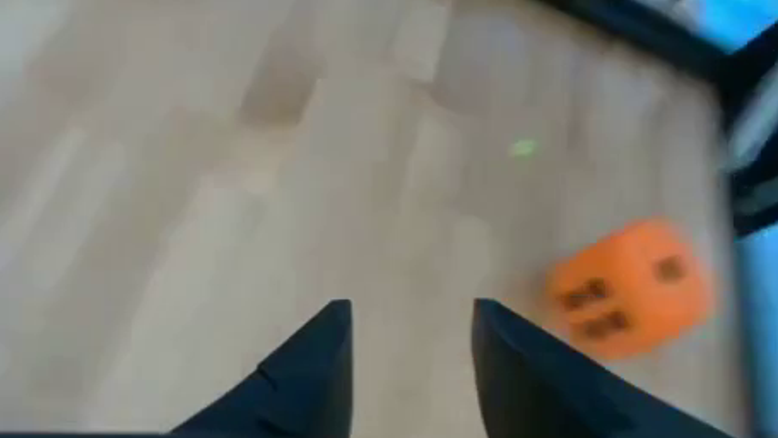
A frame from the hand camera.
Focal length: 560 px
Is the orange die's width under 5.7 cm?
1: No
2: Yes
1
